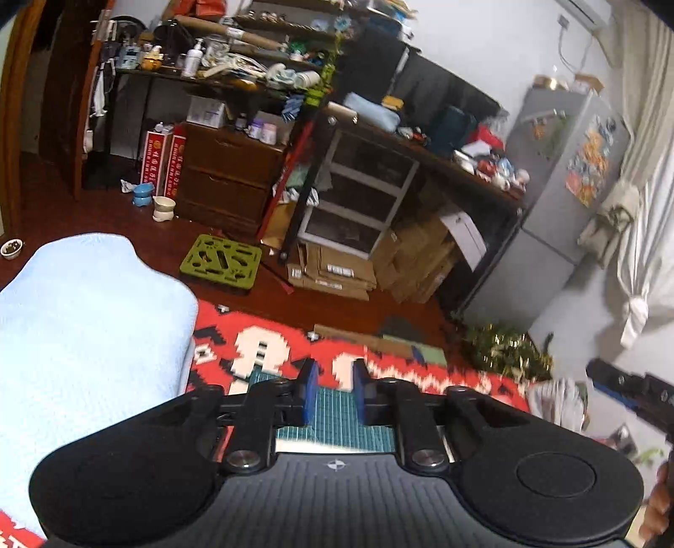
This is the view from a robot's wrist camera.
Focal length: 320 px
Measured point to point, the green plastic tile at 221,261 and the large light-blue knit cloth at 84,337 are 1.05 m apart.
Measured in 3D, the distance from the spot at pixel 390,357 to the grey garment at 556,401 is 0.32 m.
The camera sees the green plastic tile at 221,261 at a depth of 1.20 m.
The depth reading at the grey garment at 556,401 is 0.43 m.
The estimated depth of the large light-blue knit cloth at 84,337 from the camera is 0.19 m.
